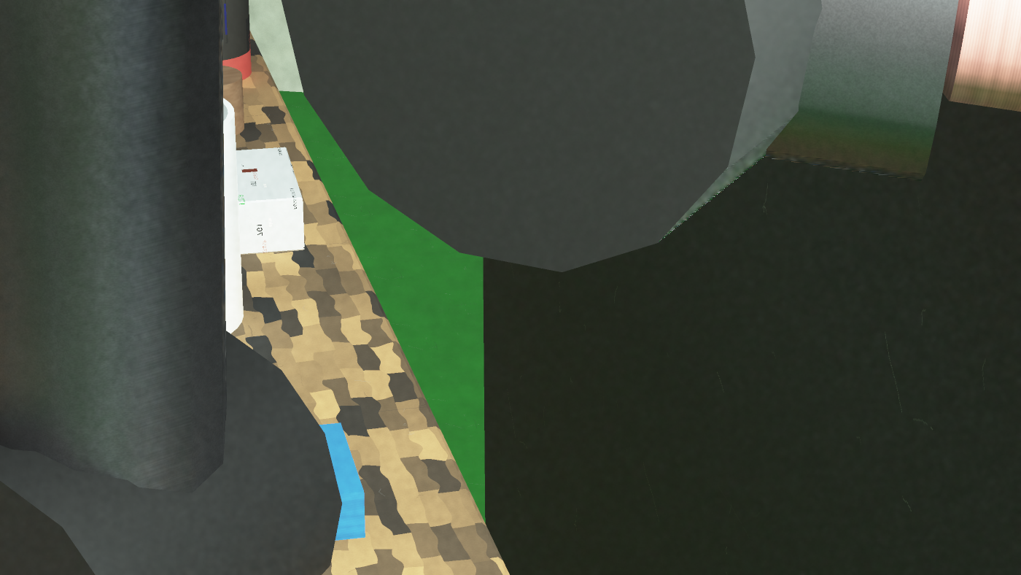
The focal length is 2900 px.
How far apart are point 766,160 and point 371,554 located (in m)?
0.443

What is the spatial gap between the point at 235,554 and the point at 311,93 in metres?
0.287

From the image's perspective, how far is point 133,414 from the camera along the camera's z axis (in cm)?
83.6

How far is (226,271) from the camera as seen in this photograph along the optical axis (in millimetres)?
1337

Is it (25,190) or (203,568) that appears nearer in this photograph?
(25,190)

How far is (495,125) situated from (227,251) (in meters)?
0.750

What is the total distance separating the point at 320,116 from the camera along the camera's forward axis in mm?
615

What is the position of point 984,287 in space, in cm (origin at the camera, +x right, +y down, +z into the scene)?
(20.1, 0.0, 123.0)

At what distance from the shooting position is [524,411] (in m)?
2.167

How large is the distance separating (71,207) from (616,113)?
10.48 inches

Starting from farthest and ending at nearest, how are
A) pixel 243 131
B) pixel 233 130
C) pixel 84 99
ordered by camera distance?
pixel 243 131 → pixel 233 130 → pixel 84 99

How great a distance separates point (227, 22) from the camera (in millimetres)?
1654

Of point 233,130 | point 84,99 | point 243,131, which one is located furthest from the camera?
point 243,131

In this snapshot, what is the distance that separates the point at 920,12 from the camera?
1.925 feet

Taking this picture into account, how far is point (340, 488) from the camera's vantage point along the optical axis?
116.2 cm

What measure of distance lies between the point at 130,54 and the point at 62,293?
73mm

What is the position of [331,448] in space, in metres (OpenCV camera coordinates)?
(-0.074, 0.066, 1.195)

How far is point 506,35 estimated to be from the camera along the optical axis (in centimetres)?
58.6

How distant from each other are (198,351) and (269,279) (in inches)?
22.16

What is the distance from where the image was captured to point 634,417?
6.046ft

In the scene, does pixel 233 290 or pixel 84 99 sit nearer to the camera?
pixel 84 99

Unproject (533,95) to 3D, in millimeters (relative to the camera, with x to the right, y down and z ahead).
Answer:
(5, -39, 588)

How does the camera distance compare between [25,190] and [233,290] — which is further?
[233,290]
